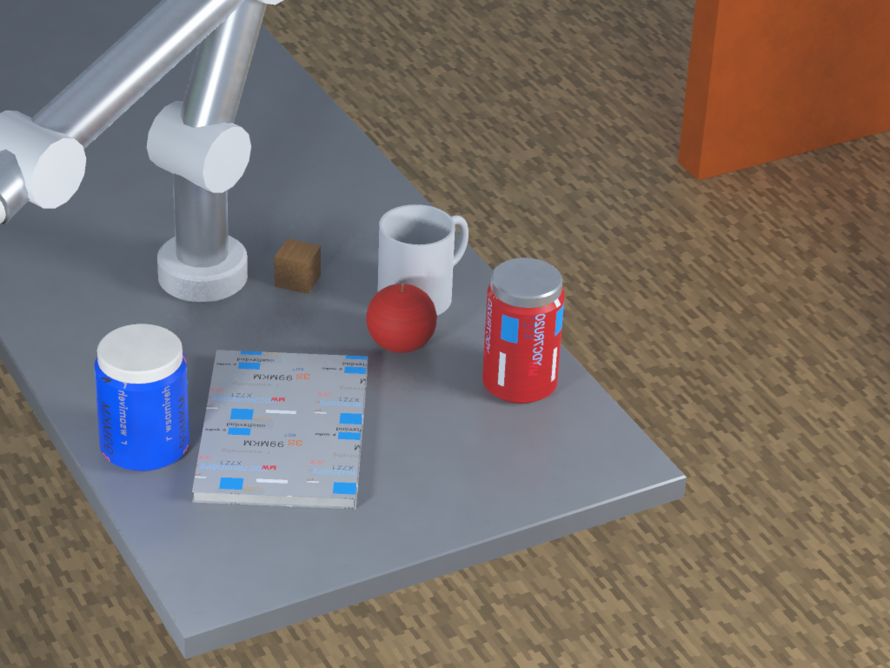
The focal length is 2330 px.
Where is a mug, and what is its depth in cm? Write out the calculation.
Pixel: (421, 250)
Edges: (379, 246), (453, 266)
Size in the image = √((453 - 379)² + (266 - 246)²) = 77 px
True size ≈ 8.4 cm
Depth = focal length × true size / size in the image = 2330 × 8.4 / 77 = 254.2 cm
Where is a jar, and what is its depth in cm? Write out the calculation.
Pixel: (142, 397)
Edges: (139, 324), (144, 470)
Size in the image = √((144 - 139)² + (470 - 324)²) = 146 px
True size ≈ 14.5 cm
Depth = focal length × true size / size in the image = 2330 × 14.5 / 146 = 231.4 cm
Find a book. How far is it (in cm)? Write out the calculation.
Pixel: (282, 430)
Edges: (203, 426), (361, 432)
Size in the image = √((361 - 203)² + (432 - 426)²) = 158 px
True size ≈ 16.0 cm
Depth = focal length × true size / size in the image = 2330 × 16.0 / 158 = 235.9 cm
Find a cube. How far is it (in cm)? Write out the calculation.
Pixel: (297, 265)
Edges: (292, 290), (302, 242)
Size in the image = √((302 - 292)² + (290 - 242)²) = 49 px
True size ≈ 5.5 cm
Depth = focal length × true size / size in the image = 2330 × 5.5 / 49 = 261.5 cm
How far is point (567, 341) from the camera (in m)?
3.936
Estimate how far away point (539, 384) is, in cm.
241.4
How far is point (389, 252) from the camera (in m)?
2.510
